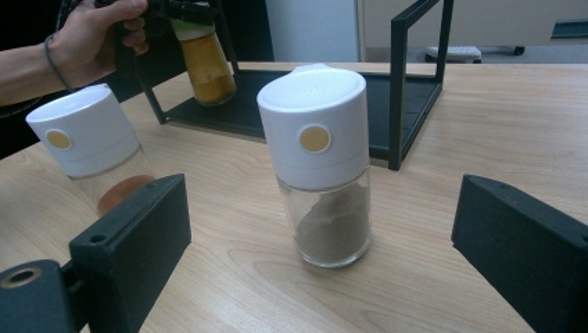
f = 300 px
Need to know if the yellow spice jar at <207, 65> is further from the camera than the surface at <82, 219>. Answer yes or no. yes
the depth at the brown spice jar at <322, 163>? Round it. 16cm
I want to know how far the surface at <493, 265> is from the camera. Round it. 8cm
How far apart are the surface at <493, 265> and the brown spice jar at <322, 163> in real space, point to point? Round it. 9cm
